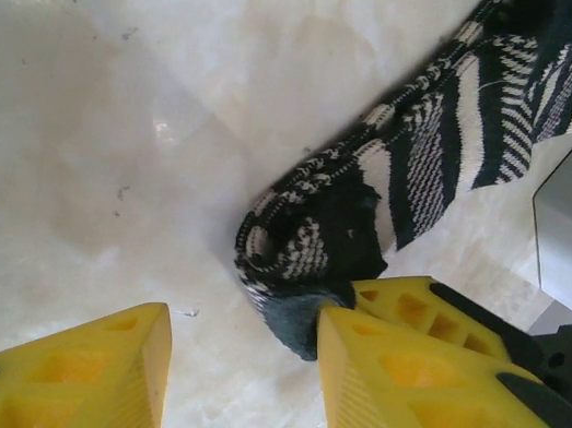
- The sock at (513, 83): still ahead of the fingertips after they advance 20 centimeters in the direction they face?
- nope
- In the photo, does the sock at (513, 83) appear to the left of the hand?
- nope
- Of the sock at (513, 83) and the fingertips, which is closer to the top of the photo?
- the sock at (513, 83)
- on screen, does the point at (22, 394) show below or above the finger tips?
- below
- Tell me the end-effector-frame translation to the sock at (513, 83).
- 9.3 centimeters right, 3.4 centimeters up, 7.9 centimeters forward
